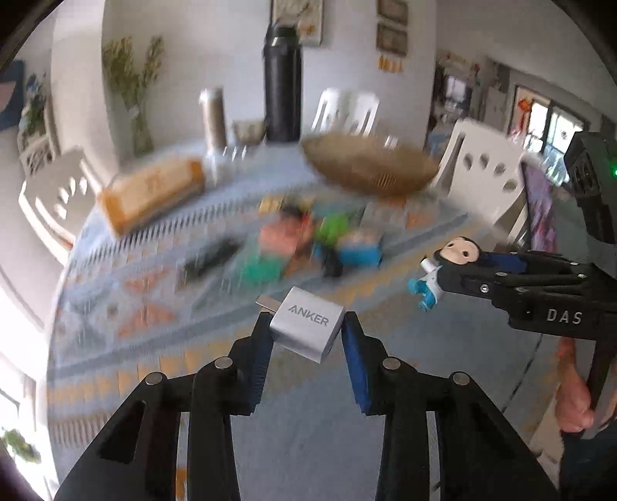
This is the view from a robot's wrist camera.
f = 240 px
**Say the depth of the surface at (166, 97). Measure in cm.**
68.3 centimeters

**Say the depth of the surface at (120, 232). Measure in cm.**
28.9 centimeters

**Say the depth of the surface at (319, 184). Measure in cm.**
43.7 centimeters

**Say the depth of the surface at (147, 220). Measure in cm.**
32.8 centimeters

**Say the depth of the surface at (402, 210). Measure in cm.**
37.4 centimeters

